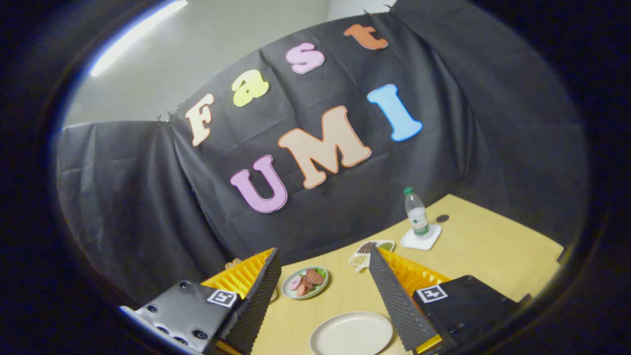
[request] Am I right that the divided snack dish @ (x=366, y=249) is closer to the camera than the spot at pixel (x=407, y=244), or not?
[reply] No.
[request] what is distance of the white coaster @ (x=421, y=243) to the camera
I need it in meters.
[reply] About 0.508 meters.
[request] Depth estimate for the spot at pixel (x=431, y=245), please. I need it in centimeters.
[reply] About 46.9 centimeters.
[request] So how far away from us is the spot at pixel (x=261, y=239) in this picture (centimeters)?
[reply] About 90.7 centimeters.
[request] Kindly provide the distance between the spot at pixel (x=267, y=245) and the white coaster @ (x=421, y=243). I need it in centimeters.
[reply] About 76.4 centimeters.
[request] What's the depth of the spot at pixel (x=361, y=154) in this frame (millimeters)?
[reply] About 750 millimeters.
